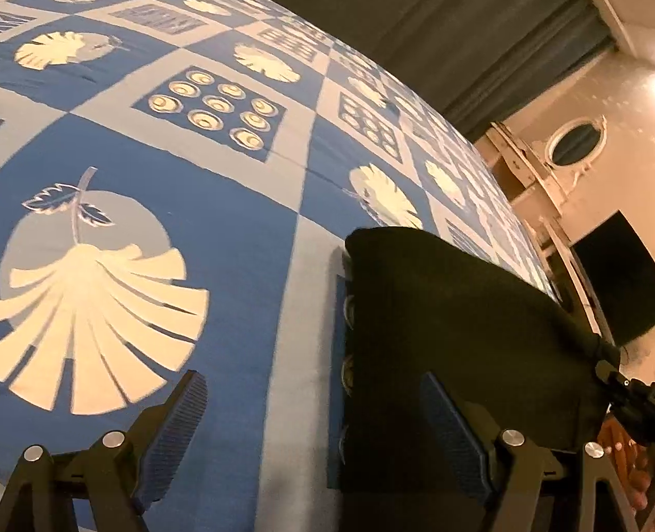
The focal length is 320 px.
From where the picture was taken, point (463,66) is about 2482 millimetres away.
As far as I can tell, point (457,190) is 680 millimetres from the camera.
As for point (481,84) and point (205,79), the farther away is point (481,84).
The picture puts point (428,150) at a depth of 741 millimetres.
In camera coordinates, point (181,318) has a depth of 153 millimetres.
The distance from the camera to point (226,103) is 306 millimetres.
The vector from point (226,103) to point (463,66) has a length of 3173 millimetres.
